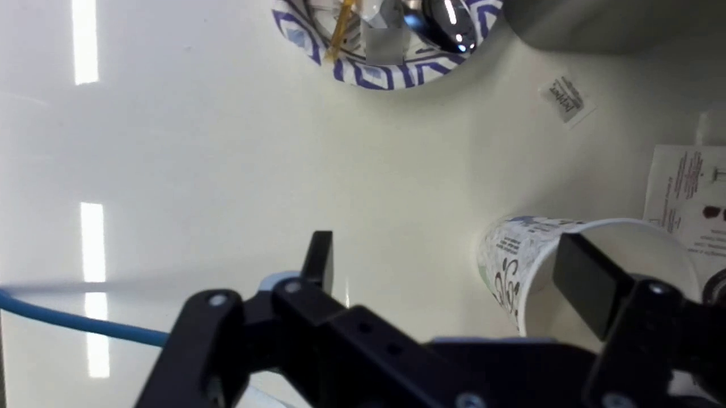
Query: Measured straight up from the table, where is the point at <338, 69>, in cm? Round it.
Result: 4
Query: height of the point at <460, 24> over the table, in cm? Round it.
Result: 4
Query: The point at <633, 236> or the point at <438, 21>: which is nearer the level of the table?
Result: point at <438, 21>
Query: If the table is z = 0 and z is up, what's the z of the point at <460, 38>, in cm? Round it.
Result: 4
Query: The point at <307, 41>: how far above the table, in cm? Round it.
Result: 4
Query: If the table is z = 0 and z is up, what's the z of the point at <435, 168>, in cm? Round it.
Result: 0
